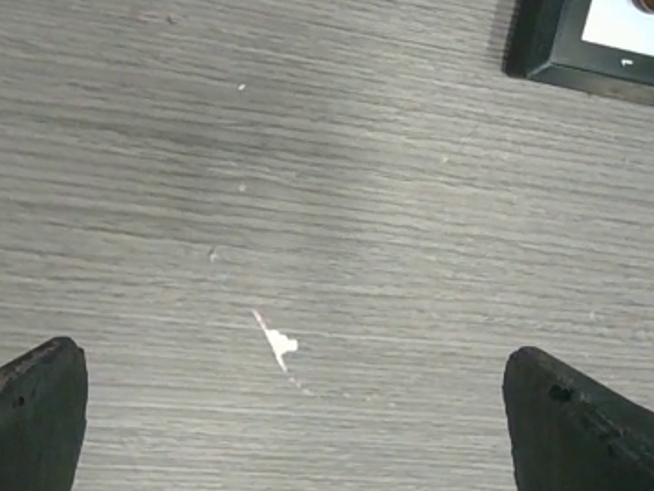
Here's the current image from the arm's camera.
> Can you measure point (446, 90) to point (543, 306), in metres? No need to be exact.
0.08
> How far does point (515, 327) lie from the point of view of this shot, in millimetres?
274
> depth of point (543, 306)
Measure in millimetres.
274
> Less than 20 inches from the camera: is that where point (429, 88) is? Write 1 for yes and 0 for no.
1
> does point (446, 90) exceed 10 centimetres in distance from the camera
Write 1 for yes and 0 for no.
1
